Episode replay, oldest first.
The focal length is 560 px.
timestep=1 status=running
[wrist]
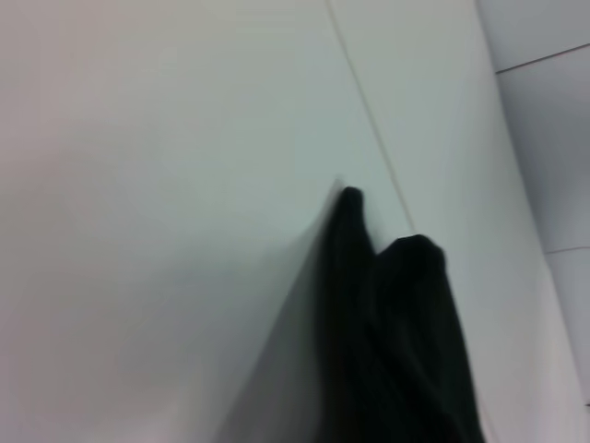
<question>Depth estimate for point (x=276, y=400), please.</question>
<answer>Around 22.7 centimetres.</answer>
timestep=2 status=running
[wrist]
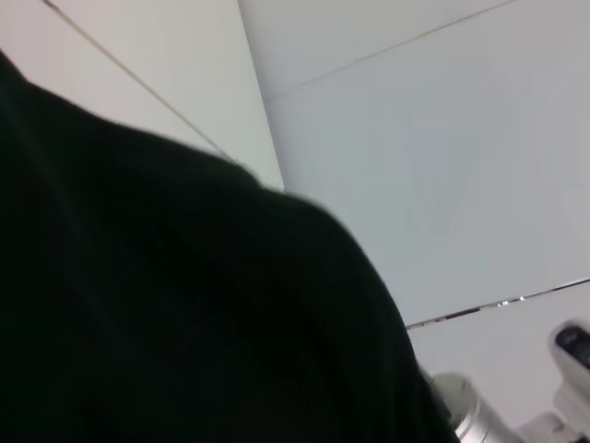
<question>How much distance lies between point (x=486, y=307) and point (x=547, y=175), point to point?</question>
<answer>Around 16.7 centimetres.</answer>
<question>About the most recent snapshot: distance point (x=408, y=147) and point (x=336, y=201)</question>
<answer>Around 11.3 centimetres.</answer>
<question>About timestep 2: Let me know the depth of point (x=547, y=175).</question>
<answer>Around 64.9 centimetres.</answer>
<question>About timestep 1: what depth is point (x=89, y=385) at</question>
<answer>Around 15.3 centimetres.</answer>
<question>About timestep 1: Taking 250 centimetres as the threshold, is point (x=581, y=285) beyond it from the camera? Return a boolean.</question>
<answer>False</answer>
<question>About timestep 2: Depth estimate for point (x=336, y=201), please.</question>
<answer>Around 72.2 centimetres.</answer>
